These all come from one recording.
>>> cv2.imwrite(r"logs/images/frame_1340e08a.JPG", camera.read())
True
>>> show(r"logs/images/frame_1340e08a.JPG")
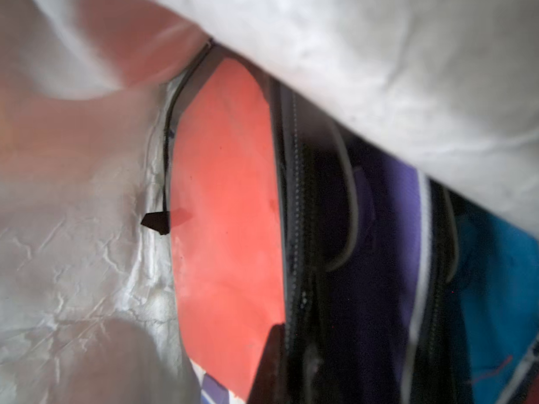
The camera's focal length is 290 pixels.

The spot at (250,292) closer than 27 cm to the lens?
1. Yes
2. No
1. Yes
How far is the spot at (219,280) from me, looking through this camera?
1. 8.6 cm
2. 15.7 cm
2. 15.7 cm
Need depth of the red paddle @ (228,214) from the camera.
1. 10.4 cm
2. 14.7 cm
2. 14.7 cm
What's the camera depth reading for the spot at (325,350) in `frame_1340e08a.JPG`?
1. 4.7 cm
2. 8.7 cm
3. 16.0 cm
2. 8.7 cm
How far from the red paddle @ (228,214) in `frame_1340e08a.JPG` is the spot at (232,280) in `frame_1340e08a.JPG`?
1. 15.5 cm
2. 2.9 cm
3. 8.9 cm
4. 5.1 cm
2. 2.9 cm
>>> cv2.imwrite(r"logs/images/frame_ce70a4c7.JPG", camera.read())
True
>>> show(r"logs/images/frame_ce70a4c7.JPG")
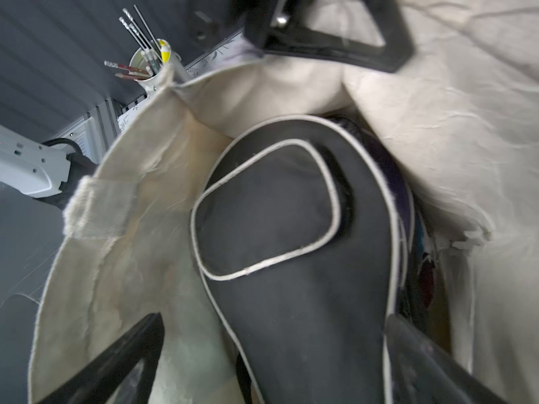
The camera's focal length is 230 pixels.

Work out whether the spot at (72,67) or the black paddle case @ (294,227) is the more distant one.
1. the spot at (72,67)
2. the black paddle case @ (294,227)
1. the spot at (72,67)
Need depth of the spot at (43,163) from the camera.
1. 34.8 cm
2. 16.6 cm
1. 34.8 cm
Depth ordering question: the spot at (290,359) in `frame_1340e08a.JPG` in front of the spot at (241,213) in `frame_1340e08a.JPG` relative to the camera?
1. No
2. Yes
2. Yes
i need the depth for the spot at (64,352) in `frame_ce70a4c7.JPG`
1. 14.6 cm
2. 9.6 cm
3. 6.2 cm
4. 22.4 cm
1. 14.6 cm
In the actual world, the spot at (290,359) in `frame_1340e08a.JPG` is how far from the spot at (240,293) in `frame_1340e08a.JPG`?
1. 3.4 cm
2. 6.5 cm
2. 6.5 cm
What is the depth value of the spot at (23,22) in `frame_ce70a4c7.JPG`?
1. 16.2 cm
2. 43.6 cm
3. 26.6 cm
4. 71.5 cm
2. 43.6 cm
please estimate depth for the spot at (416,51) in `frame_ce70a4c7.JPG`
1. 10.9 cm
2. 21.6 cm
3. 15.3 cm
1. 10.9 cm
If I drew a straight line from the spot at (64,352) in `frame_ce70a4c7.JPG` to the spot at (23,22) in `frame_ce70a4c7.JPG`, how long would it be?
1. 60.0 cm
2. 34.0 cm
1. 60.0 cm
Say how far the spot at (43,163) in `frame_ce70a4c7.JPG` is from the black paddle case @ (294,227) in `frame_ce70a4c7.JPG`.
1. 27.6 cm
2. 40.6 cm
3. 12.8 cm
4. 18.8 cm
2. 40.6 cm
